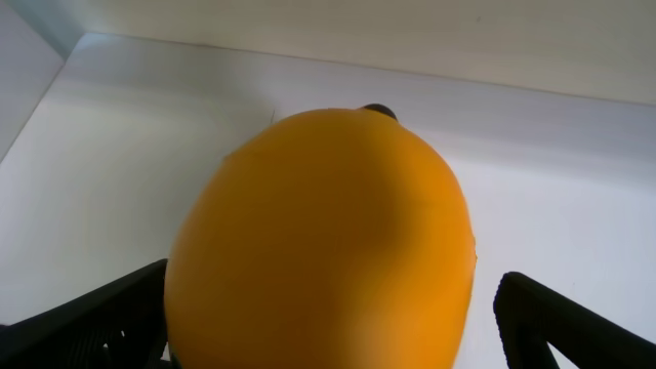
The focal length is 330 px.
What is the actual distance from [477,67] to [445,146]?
0.186 feet

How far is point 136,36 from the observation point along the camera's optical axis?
0.239 m

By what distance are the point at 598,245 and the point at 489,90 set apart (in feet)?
0.359

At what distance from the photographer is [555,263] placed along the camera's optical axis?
172 mm

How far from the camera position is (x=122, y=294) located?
76 millimetres

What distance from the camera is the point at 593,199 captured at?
186mm

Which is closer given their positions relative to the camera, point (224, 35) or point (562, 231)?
point (562, 231)

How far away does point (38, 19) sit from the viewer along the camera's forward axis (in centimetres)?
22.3

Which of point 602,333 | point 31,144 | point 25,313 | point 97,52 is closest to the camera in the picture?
point 602,333

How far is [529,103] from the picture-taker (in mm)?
213

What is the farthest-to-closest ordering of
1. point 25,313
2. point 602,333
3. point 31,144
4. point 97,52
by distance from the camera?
point 97,52
point 31,144
point 25,313
point 602,333

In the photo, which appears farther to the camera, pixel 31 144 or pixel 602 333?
pixel 31 144

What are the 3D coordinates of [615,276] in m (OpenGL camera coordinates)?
(0.151, -0.047, -0.169)

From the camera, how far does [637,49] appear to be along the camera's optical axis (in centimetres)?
17.8

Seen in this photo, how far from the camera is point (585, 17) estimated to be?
0.549 ft

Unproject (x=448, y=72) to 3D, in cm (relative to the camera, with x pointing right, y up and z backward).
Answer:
(8.4, 7.4, -21.7)

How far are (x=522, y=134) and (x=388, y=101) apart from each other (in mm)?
84

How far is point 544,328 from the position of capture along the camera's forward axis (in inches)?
2.99

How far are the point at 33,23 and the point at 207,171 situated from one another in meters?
0.161

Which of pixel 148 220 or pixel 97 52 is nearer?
pixel 148 220

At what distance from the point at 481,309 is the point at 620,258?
0.081m

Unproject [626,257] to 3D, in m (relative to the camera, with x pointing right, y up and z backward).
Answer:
(0.161, -0.038, -0.173)

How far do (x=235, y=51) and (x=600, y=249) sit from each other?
0.252m
